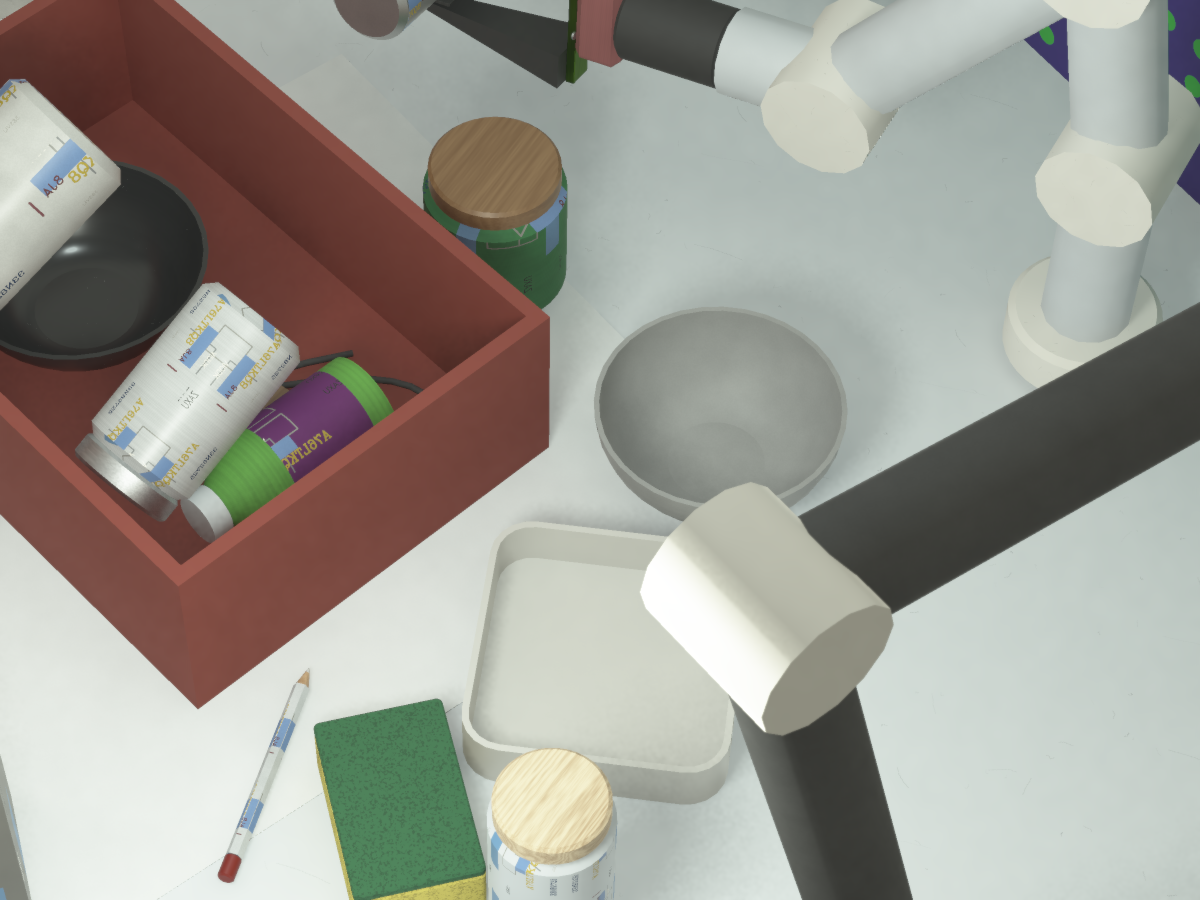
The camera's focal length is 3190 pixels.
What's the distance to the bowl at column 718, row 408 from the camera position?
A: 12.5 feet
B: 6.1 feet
B
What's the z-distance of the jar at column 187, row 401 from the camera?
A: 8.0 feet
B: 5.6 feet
B
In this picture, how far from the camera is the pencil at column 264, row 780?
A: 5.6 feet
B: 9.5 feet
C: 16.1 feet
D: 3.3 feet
A
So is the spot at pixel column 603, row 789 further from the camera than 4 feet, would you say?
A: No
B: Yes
B
